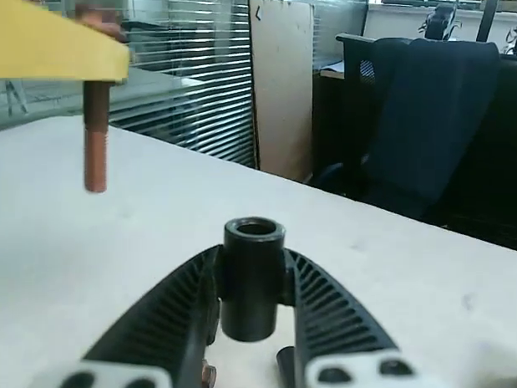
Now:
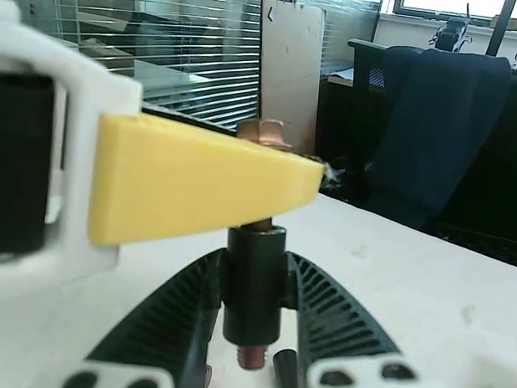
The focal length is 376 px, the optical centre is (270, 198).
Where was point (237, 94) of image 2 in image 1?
[231, 94]
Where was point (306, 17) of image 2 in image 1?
[295, 13]
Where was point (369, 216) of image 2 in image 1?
[367, 208]
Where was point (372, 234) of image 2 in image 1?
[371, 227]
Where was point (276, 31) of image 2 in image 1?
[265, 29]
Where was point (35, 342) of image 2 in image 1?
[42, 355]
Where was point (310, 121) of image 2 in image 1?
[305, 117]
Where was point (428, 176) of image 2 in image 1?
[423, 166]
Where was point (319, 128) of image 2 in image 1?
[315, 123]
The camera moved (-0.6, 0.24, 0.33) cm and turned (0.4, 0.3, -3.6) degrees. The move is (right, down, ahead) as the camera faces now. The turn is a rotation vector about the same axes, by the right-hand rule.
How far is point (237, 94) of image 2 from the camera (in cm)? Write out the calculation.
Match in image 1: (231, 94)
Lens distortion: small
Corrected for the turn = (231, 94) rotated by (-0.4, -0.3, 3.6) degrees = (236, 94)
Shift in x = 236 - 237 = -1 px, too small to triangulate
Estimated depth ≈ 116.2 cm
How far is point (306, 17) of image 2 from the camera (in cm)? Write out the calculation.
Match in image 1: (295, 13)
Lens distortion: small
Corrected for the turn = (295, 13) rotated by (-0.4, -0.3, 3.6) degrees = (304, 18)
Shift in x = 304 - 306 = -2 px, too small to triangulate
Estimated depth ≈ 126.8 cm
